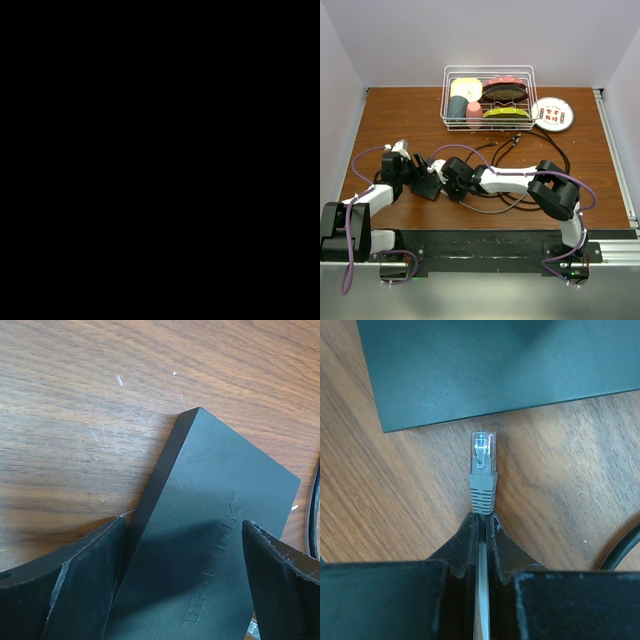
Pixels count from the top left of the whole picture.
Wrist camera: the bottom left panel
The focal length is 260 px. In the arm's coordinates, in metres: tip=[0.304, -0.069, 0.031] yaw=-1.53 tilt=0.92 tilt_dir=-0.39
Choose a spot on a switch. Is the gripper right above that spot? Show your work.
Switch: pixel (213, 521)
Where the gripper would land: (183, 524)
Gap right in the picture ≈ 0.016 m
Gap up in the picture ≈ 0.002 m
Picture right, in the arm's axes = (cos(yaw), sin(yaw)) = (cos(-1.53), sin(-1.53)) = (0.041, -0.999)
Picture up, in the arm's axes = (-sin(yaw), cos(yaw)) = (0.999, 0.041)
Move = gap right × picture right + gap up × picture up = 0.016 × (0.041, -0.999) + 0.002 × (0.999, 0.041) = (0.003, -0.016) m
Goal = tip + move = (0.304, -0.069) + (0.003, -0.016) = (0.307, -0.085) m
Length of the move = √(0.003² + (-0.016)²) = 0.016 m
Lined up (within 0.02 m)? 0.016 < 0.02, so yes
